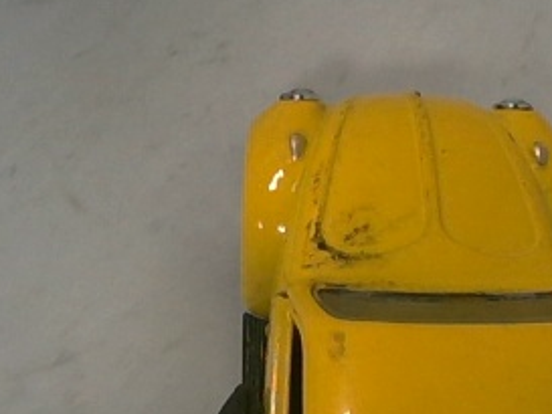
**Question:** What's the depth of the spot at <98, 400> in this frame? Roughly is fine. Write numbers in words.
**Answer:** eleven centimetres

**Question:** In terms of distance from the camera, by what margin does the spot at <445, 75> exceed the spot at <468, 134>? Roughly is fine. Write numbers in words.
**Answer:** three centimetres

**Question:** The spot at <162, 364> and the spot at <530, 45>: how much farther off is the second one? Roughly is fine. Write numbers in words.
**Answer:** three centimetres

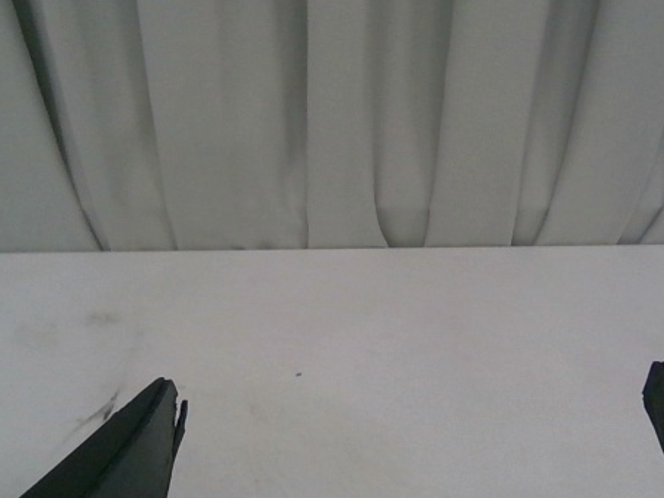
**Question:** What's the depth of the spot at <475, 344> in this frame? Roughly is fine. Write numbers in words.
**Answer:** fifty-one centimetres

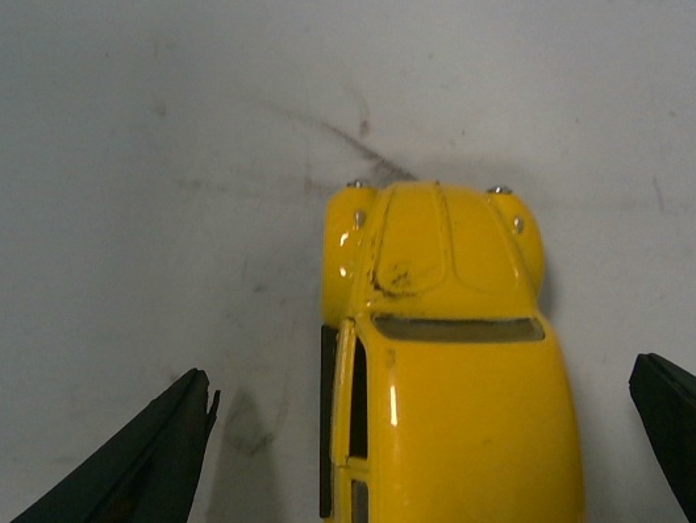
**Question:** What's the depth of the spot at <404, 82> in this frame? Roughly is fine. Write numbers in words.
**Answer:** fourteen centimetres

